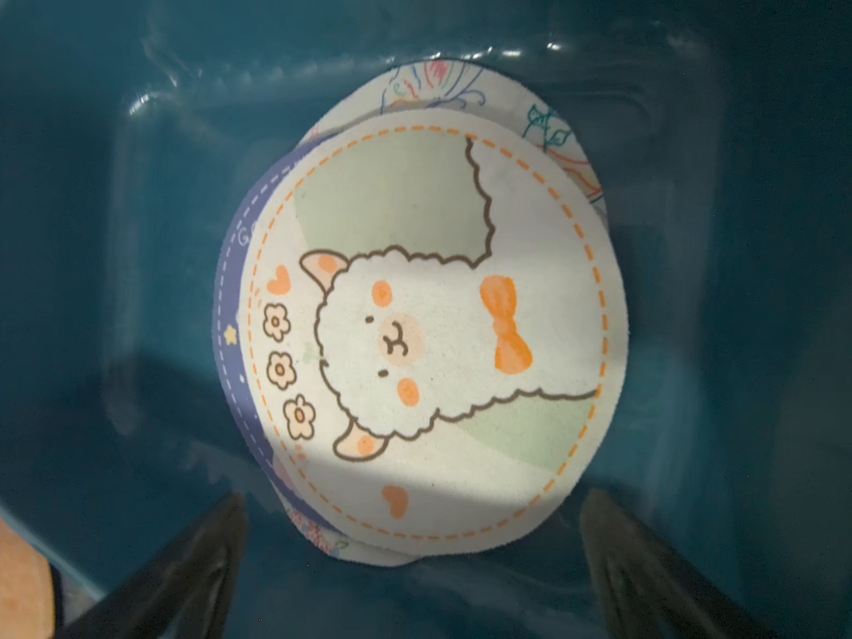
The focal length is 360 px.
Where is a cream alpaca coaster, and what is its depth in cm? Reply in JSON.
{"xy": [431, 331], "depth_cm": 14.5}
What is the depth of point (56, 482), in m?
0.188
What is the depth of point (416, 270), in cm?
14.8
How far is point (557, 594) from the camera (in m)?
0.144
